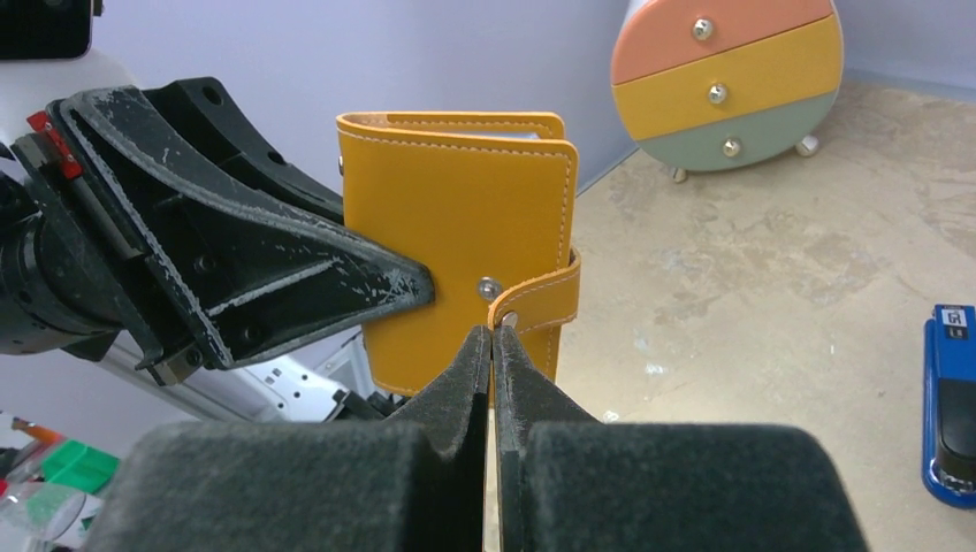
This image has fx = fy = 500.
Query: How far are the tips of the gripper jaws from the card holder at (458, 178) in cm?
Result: 4.9 cm.
